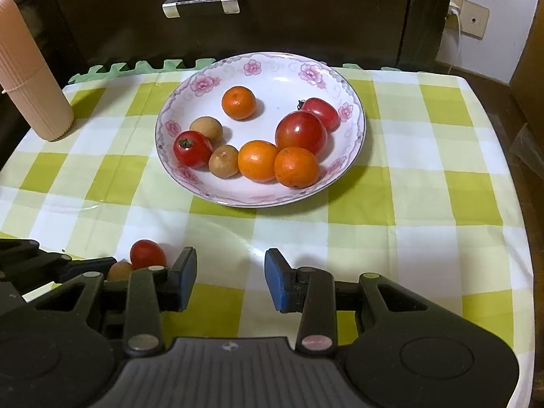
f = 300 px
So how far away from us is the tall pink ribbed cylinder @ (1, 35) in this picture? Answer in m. Relative to the camera, the tall pink ribbed cylinder @ (1, 35) sits at a depth of 0.196 meters.
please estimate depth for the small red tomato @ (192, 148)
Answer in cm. From the viewpoint of this photo, the small red tomato @ (192, 148) is 22.8 centimeters away.
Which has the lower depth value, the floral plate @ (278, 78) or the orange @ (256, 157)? Comparing the floral plate @ (278, 78) with the orange @ (256, 157), the nearer to the camera is the orange.
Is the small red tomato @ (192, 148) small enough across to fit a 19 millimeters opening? No.
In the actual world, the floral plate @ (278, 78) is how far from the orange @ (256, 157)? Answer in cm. The distance from the floral plate @ (278, 78) to the orange @ (256, 157) is 12.1 centimeters.
